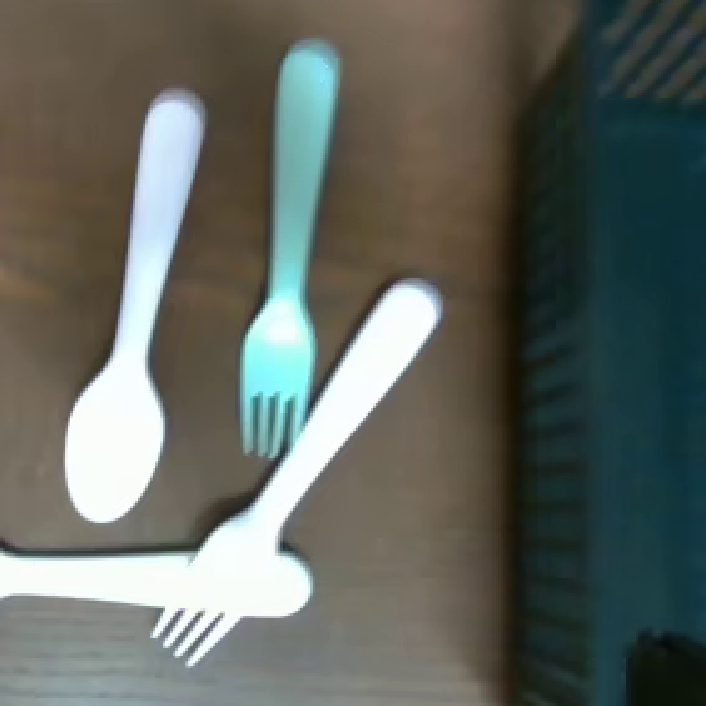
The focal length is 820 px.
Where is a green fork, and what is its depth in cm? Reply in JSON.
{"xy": [276, 351], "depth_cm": 29.6}
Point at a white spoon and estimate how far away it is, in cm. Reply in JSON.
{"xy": [116, 421], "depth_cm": 28.5}
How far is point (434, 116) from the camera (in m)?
0.320
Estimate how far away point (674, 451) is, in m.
0.305
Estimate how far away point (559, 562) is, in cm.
24.8
